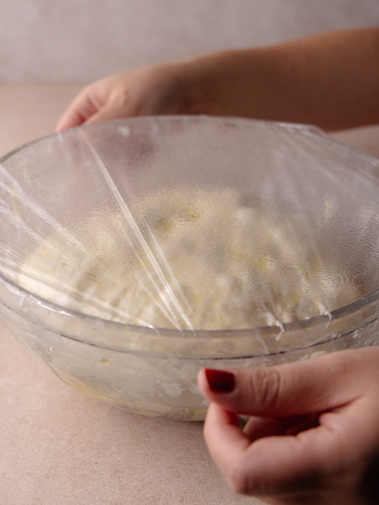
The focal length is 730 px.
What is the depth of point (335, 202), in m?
0.554
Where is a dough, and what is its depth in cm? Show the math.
Pixel: (189, 264)
Opposite edges: (27, 258), (348, 274)
Span in the image = sqrt((348 - 27)^2 + (274 - 258)^2) = 321 px
Actual span ≈ 21.0 cm
Distance from the camera = focal length * actual span / span in the image = 730 * 21.0 / 321 = 47.8 cm
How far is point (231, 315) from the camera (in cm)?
44.7
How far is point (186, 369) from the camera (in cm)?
43.4
